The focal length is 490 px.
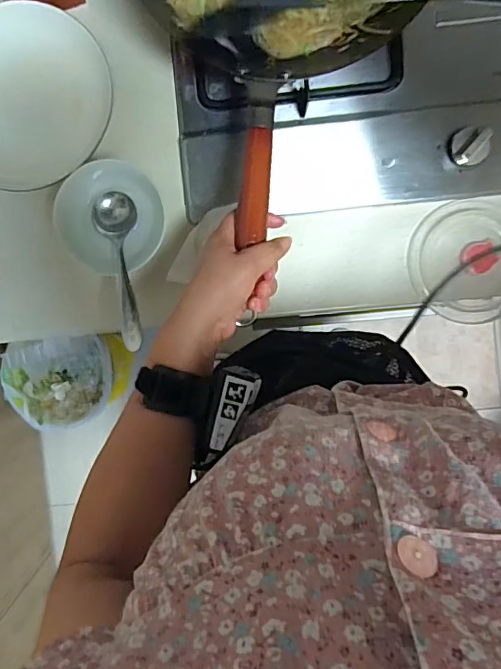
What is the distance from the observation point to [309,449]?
0.262 metres

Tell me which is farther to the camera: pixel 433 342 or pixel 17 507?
pixel 433 342

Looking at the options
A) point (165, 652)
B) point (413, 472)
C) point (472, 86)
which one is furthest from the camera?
point (472, 86)

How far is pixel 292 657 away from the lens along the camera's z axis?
0.599ft

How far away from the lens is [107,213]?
0.508 metres

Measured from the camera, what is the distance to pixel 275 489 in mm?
247

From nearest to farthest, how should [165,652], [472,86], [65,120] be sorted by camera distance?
[165,652], [65,120], [472,86]

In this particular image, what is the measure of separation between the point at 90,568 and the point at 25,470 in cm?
90.7

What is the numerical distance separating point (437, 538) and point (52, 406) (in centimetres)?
113.5

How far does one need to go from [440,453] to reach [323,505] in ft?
0.214

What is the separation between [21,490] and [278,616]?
109.9 centimetres

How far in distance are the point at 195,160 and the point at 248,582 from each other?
44.5 centimetres

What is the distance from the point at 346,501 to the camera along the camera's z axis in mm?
237

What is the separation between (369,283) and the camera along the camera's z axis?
21.36 inches

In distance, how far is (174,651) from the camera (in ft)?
0.665

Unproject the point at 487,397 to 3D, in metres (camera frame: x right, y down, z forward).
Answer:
(0.656, 0.172, 1.425)

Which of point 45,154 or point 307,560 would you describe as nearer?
point 307,560

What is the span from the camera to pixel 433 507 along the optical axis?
23.4 cm

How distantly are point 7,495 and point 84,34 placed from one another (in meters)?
0.960

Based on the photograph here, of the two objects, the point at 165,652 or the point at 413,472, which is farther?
the point at 413,472

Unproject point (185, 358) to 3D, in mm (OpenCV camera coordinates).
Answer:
(-54, 19, 398)

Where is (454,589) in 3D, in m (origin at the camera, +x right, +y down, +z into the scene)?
(0.077, 0.097, 0.197)

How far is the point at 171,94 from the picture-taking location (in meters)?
0.535
